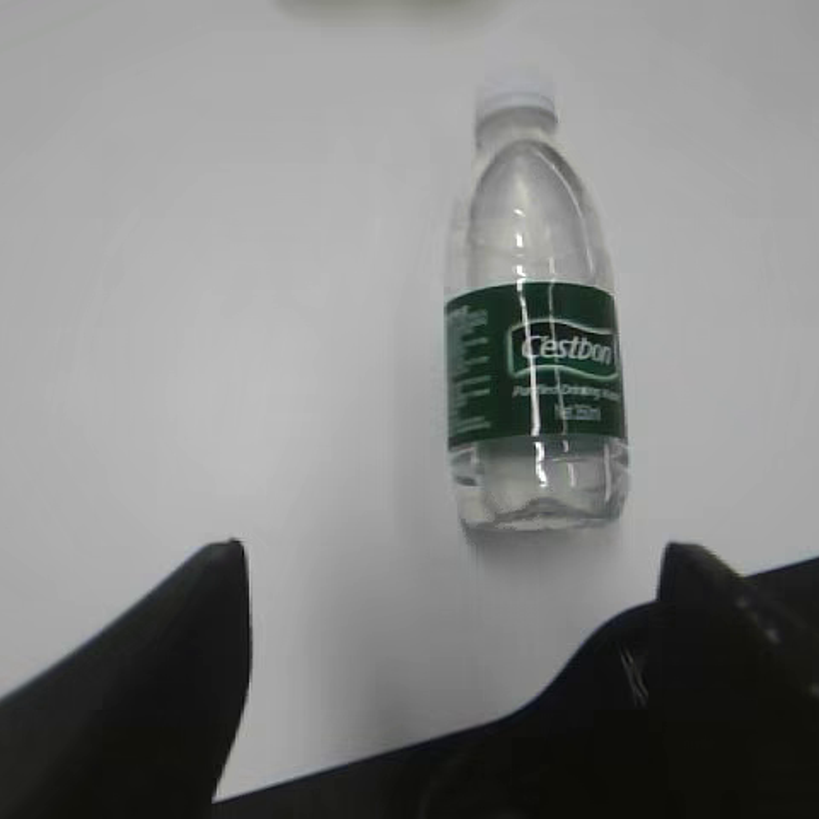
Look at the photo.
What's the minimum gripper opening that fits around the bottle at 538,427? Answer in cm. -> 5.6 cm
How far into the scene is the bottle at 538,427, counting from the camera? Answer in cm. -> 26.5 cm
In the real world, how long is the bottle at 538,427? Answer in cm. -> 16.6 cm
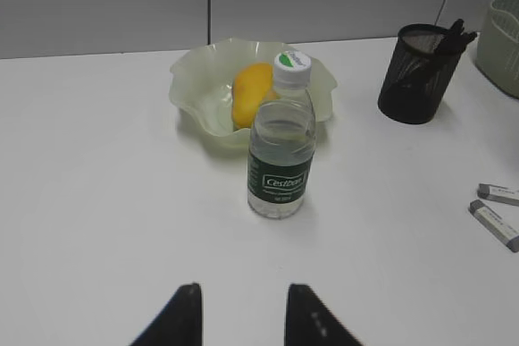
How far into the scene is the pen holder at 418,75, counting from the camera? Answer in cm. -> 53.9 cm
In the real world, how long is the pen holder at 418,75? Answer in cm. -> 12.7 cm
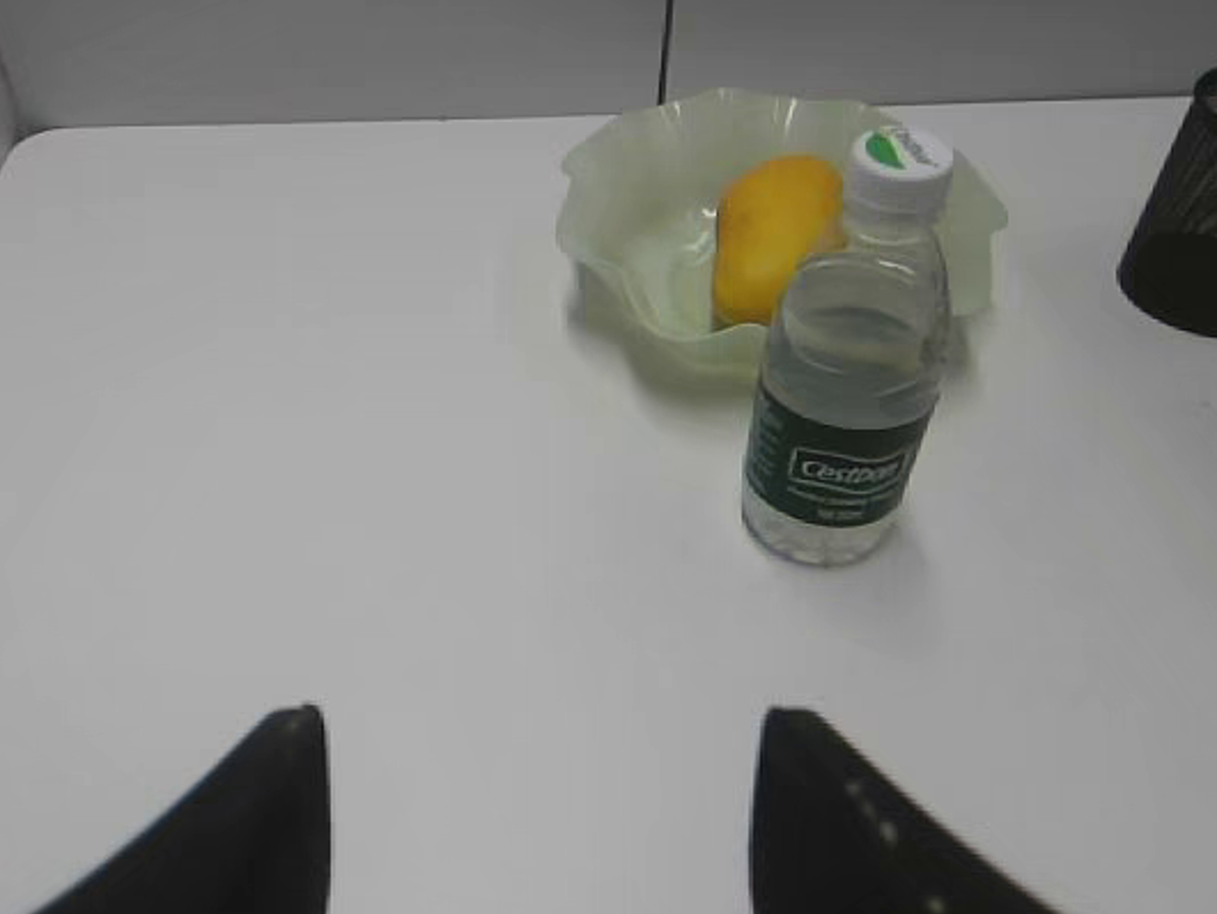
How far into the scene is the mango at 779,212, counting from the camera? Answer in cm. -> 53.3 cm
